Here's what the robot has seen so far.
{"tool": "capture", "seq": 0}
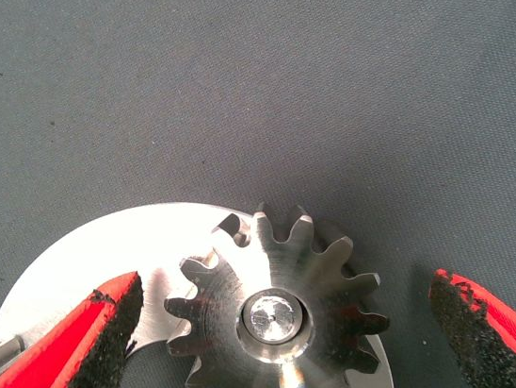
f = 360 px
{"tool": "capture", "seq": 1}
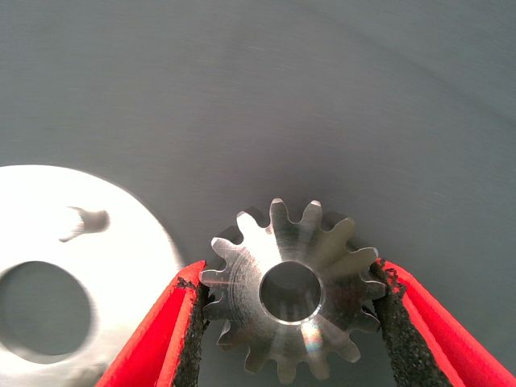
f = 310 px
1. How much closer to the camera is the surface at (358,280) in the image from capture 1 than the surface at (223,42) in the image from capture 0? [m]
0.036
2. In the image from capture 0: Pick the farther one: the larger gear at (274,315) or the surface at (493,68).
surface at (493,68)
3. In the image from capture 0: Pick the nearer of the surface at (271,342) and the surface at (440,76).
surface at (271,342)
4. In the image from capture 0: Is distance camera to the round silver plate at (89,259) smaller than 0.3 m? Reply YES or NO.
YES
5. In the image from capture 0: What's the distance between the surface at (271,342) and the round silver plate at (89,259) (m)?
0.067
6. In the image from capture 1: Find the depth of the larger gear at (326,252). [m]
0.079
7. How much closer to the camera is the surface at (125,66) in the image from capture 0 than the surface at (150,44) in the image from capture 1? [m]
0.026
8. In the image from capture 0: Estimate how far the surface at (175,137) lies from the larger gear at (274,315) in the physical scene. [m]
0.066
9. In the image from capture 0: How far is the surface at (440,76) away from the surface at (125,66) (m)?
0.101
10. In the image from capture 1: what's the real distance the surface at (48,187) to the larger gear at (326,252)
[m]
0.130
